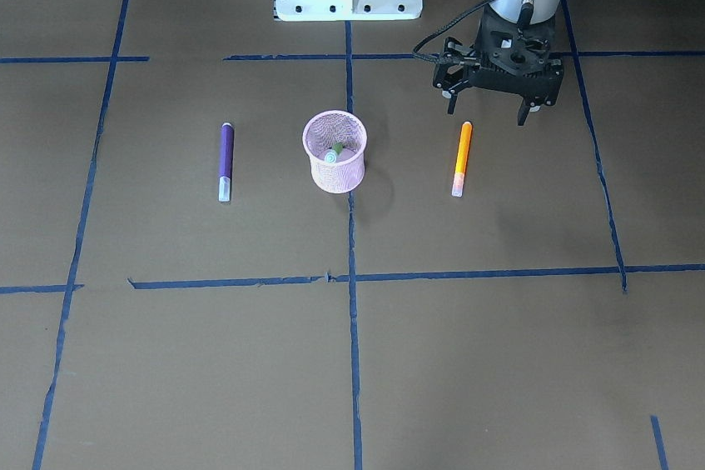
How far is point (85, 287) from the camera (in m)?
0.812
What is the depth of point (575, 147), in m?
0.947
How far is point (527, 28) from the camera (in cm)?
57.4
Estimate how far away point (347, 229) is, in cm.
86.4
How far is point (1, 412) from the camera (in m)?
0.738
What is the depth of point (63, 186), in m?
0.876
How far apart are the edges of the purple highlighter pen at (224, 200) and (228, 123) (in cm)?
13.0
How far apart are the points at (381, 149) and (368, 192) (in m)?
0.084
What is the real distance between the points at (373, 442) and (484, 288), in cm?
26.1
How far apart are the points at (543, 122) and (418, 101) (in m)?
0.212
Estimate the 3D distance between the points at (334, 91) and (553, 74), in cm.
47.3
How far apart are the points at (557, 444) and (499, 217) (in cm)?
32.6
